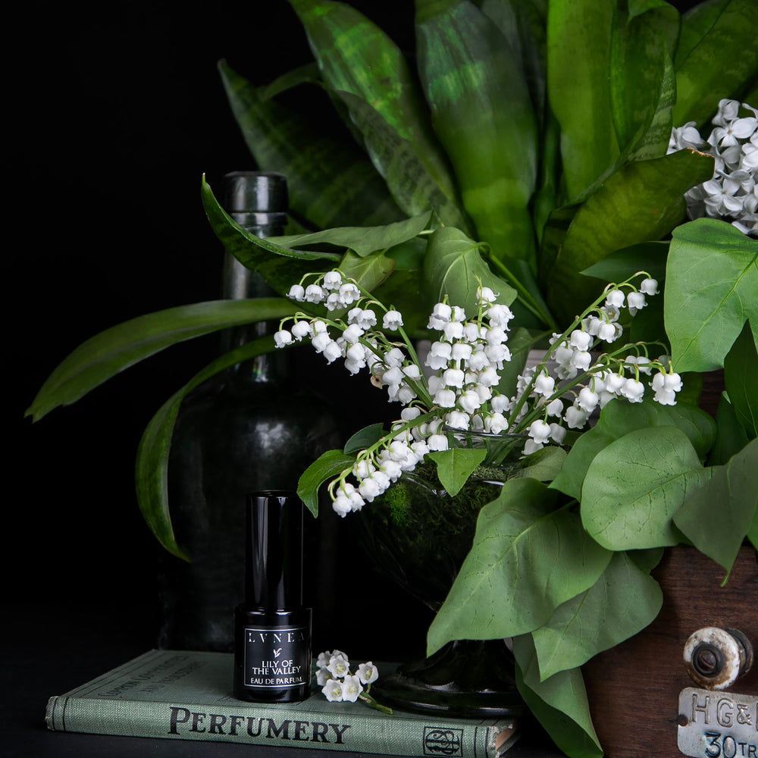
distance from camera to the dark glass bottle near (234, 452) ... 0.779 m.
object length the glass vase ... 0.111 m.
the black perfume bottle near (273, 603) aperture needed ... 0.029 m.
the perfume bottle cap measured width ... 0.022 m.
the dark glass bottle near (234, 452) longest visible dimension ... 0.228 m.
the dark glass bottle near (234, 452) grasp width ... 0.078 m.
